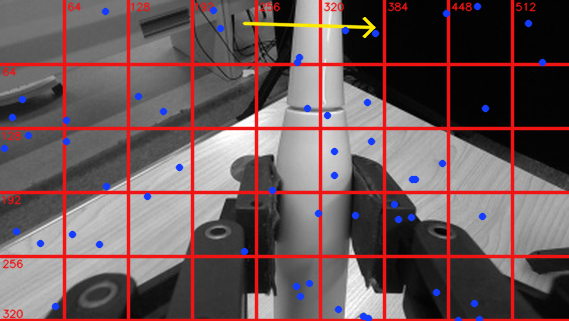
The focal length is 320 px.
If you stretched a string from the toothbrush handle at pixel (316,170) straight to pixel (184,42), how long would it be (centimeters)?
189.1 centimetres

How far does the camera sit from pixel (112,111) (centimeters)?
144.8 centimetres

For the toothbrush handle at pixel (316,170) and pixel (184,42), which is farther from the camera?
pixel (184,42)

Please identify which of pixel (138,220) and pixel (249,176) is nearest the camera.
pixel (249,176)

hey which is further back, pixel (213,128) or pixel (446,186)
pixel (213,128)

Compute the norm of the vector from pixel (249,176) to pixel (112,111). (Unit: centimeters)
158.6 centimetres

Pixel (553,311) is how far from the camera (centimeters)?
6.0 centimetres

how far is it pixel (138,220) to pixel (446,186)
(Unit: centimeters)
35.8 centimetres

